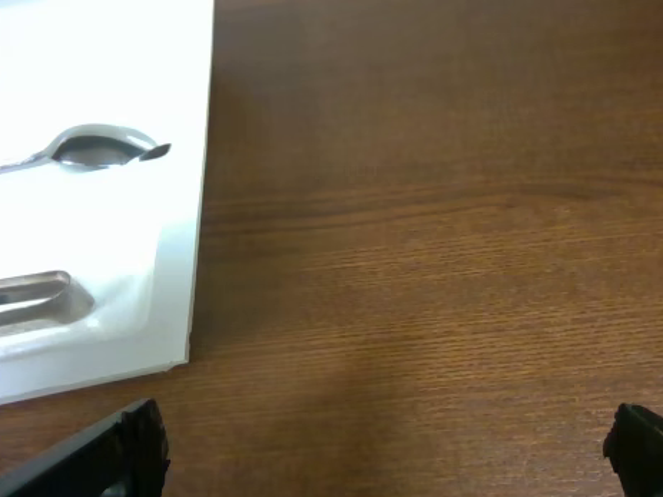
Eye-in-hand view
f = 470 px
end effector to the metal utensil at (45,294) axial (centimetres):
12.4
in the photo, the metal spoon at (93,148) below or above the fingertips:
above
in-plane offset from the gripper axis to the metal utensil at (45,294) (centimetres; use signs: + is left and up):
(16.8, -3.9)
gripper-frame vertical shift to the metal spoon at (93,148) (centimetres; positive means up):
1.2
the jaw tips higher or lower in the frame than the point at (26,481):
higher
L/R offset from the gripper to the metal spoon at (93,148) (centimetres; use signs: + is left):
18.9
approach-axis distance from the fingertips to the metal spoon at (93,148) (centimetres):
22.3
